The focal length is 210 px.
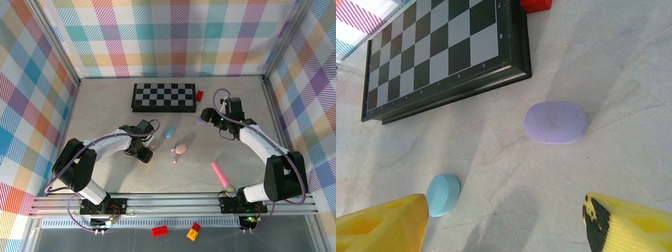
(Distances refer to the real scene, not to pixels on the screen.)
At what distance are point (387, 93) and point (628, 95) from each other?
363 millimetres

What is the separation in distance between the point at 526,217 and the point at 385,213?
0.179 metres

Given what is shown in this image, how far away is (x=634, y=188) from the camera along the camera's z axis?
171mm

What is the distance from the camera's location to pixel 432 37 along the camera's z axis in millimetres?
300

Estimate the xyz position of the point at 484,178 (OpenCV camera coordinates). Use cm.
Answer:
(-2.2, 6.6, 26.3)

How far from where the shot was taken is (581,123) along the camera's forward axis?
0.179m

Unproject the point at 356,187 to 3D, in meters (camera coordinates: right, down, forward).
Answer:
(-0.342, 0.142, 0.480)

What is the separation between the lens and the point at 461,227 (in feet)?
0.902

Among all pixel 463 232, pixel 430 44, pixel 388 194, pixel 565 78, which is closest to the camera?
pixel 565 78

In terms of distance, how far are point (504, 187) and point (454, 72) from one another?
15.4 centimetres

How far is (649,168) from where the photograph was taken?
0.546 ft

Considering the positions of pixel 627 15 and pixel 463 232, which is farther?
pixel 463 232

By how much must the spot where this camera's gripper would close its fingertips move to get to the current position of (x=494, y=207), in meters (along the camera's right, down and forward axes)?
(-0.010, 0.063, 0.156)

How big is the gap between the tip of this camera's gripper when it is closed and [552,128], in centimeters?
11.3

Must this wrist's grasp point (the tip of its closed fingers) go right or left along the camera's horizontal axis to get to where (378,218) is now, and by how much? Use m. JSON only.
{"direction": "left", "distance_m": 0.043}

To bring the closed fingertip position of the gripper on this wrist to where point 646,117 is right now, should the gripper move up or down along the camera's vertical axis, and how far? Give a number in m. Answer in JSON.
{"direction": "up", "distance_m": 0.043}

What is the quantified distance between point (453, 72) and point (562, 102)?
0.145 m

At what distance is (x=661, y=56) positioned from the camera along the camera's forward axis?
17.1 cm

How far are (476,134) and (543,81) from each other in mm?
112

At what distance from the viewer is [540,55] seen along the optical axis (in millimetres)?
238

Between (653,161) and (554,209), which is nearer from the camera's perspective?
(653,161)

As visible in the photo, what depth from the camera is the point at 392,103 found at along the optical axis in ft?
1.125

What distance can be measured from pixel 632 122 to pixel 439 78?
0.757 ft

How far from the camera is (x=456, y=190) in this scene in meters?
0.276

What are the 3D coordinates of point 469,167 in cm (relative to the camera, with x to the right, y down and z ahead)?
(-4.4, 5.5, 28.0)

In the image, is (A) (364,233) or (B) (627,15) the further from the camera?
(B) (627,15)

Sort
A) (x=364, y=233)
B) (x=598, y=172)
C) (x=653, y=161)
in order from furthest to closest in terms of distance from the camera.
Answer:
(x=598, y=172), (x=653, y=161), (x=364, y=233)
